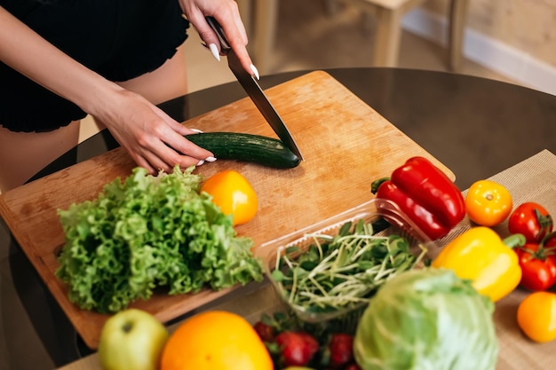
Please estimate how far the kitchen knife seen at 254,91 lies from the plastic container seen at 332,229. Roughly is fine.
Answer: About 232 mm.
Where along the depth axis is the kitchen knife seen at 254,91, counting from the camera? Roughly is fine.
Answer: About 1319 mm.
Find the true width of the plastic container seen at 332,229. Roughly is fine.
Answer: About 108 mm.
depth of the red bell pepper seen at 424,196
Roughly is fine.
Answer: About 1198 mm.
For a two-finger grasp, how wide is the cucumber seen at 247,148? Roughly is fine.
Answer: About 34 mm.
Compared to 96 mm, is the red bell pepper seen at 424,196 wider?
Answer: No.
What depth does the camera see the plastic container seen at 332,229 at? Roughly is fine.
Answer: About 1193 mm.
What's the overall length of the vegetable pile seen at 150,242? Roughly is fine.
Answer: About 205 mm.
